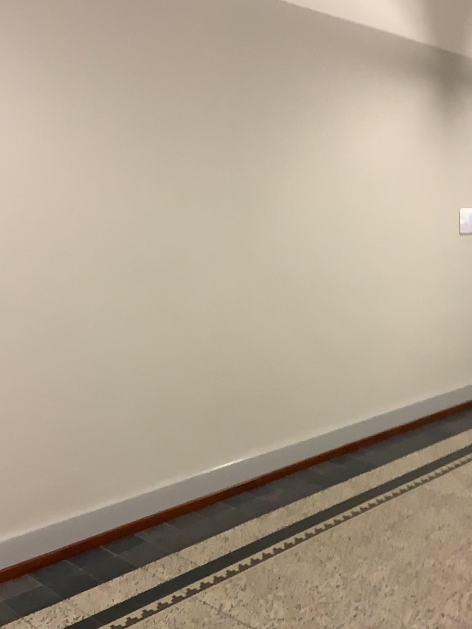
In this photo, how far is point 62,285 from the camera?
3442 millimetres

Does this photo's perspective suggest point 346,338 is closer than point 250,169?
No

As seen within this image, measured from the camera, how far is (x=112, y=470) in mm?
3710

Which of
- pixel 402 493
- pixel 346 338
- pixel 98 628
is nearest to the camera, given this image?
pixel 98 628

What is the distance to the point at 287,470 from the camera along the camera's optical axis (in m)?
4.68

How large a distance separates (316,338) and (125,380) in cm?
155

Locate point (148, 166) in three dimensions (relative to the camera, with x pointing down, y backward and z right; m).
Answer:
(-0.79, -3.78, -0.47)

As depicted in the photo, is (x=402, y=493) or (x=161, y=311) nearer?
(x=161, y=311)

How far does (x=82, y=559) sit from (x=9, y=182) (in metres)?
1.83

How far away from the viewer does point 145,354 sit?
150 inches

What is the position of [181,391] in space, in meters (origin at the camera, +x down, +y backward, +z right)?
(0.44, -4.02, -0.31)

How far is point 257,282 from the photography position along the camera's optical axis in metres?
4.39

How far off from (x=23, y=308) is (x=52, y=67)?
1.15 metres

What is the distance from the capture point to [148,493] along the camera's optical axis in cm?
386

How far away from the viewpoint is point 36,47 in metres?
3.29

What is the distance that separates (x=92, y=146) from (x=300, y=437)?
2348mm

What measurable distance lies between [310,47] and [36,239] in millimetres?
2378

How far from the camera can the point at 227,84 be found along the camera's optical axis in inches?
163

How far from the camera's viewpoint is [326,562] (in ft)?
10.9

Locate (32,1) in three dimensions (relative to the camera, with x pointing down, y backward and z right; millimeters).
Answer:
(-1445, -3262, -938)

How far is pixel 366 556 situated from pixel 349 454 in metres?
1.62

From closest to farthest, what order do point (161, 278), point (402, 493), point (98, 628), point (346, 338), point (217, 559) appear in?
point (98, 628), point (217, 559), point (161, 278), point (402, 493), point (346, 338)

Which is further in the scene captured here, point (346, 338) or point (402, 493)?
point (346, 338)
